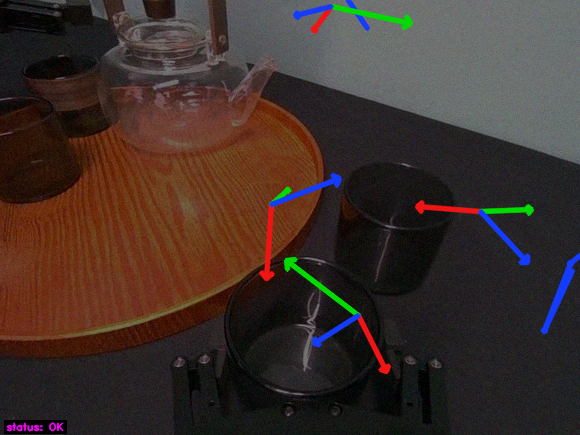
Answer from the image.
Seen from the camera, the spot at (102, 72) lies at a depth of 31.4 centimeters.
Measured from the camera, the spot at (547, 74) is 34.6 centimeters away.
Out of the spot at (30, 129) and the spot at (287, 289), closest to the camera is the spot at (287, 289).
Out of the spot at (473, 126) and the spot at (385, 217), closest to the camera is the spot at (385, 217).
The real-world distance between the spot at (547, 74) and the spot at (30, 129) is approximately 45.6 centimeters.
